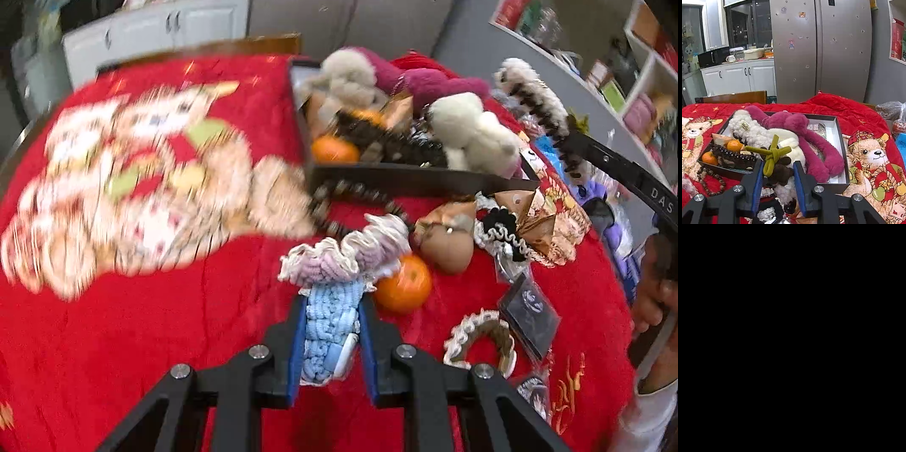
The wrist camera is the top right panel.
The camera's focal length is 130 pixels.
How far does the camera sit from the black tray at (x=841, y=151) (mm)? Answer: Around 269 mm.
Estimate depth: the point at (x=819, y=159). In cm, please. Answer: Depth: 24.4 cm.
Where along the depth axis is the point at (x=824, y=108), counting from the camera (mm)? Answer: 462 mm or so.
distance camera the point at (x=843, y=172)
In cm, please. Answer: 22.3 cm.
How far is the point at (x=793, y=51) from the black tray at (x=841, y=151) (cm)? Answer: I get 104.2 cm.
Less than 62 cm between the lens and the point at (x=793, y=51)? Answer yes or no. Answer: No.
